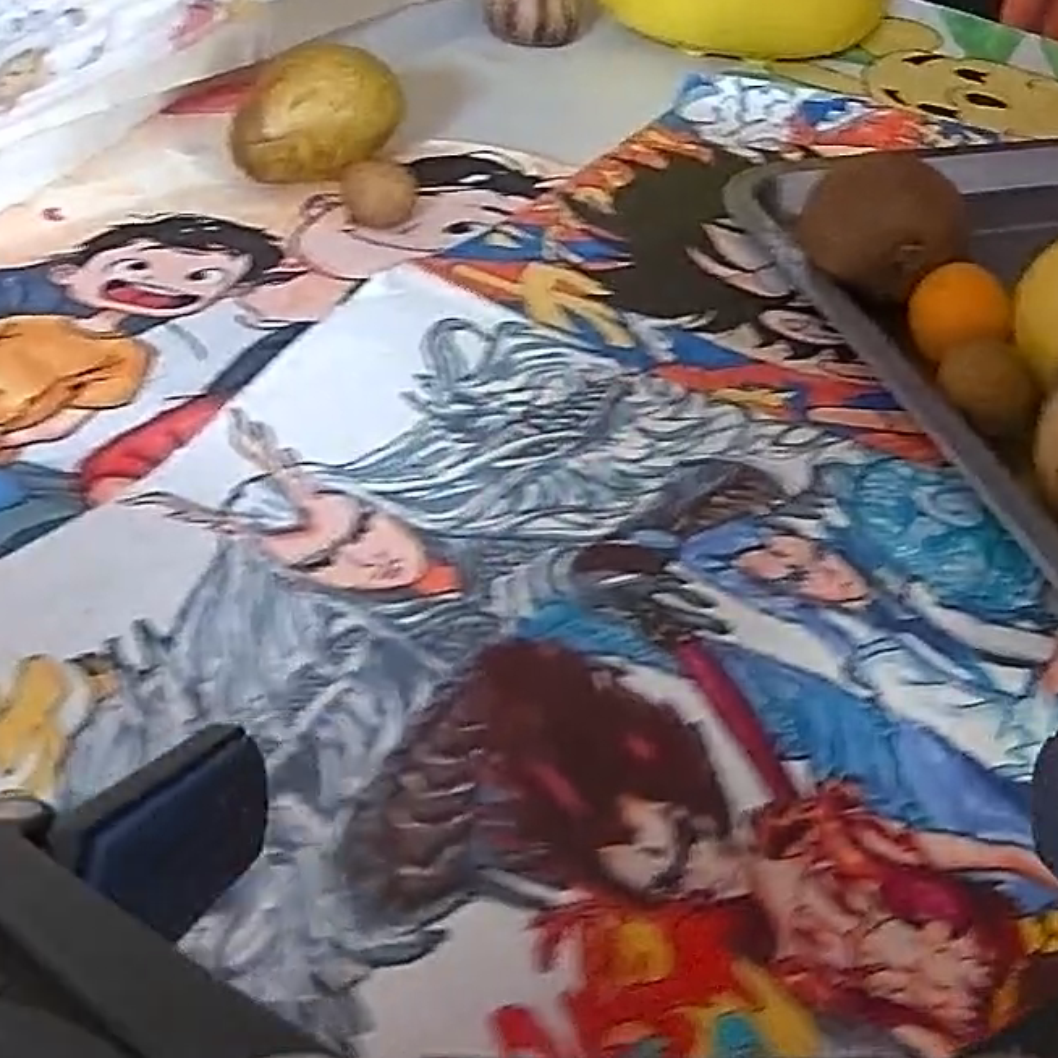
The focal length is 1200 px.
**Looking at a transparency of this image from its reverse side, is the brown kiwi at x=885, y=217 to the left or right?
Options: right | left**
left

**Suppose the image were accidentally flipped top-to-bottom. On which side of centre would the brown kiwi then be, right or left?
Options: left | right**
right

